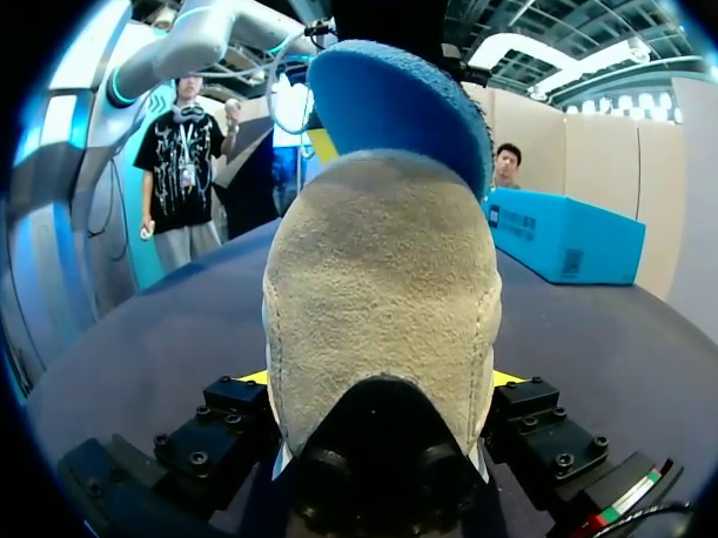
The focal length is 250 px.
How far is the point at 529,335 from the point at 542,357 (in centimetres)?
3.5

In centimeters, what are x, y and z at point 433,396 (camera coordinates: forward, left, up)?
(6.0, -2.0, -3.5)

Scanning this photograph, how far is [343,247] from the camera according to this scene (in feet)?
0.227

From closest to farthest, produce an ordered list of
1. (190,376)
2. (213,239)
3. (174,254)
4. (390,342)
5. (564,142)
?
(390,342)
(190,376)
(174,254)
(213,239)
(564,142)

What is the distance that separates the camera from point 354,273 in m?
0.068

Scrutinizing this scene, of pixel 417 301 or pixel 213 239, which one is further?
pixel 213 239

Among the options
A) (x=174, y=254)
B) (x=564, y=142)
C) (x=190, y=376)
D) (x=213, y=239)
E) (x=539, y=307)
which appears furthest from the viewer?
(x=564, y=142)

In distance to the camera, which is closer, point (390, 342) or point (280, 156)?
point (390, 342)

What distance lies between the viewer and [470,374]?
0.204 feet

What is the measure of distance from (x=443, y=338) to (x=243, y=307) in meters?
0.241

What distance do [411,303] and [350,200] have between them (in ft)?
0.112

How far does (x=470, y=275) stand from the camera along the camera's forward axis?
6.7 centimetres

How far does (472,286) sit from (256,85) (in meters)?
3.177

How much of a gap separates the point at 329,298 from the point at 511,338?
0.200 m

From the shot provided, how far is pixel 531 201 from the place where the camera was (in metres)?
0.360

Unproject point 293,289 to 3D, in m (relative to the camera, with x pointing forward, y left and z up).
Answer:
(0.071, 0.019, -0.006)

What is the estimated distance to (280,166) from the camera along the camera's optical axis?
196.1 centimetres

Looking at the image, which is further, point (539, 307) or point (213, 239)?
point (213, 239)

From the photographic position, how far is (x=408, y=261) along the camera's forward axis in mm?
67

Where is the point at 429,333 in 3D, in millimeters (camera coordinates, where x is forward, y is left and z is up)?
(63, -19, -17)

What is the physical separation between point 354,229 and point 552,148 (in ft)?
8.267

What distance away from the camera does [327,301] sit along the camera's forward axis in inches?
2.65

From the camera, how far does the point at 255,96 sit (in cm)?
207.8
